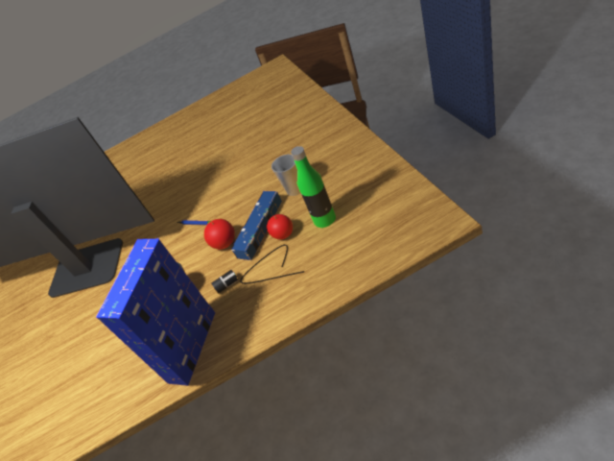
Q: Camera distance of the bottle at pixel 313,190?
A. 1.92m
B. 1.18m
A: B. 1.18m
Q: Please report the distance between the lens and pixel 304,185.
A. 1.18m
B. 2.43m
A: A. 1.18m
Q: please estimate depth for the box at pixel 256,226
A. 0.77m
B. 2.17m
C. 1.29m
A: C. 1.29m
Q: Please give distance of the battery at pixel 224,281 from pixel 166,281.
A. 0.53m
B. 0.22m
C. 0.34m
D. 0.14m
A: B. 0.22m
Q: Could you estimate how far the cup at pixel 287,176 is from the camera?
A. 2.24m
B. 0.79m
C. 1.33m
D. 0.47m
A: C. 1.33m
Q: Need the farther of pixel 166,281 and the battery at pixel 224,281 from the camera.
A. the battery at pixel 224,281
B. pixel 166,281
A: A. the battery at pixel 224,281
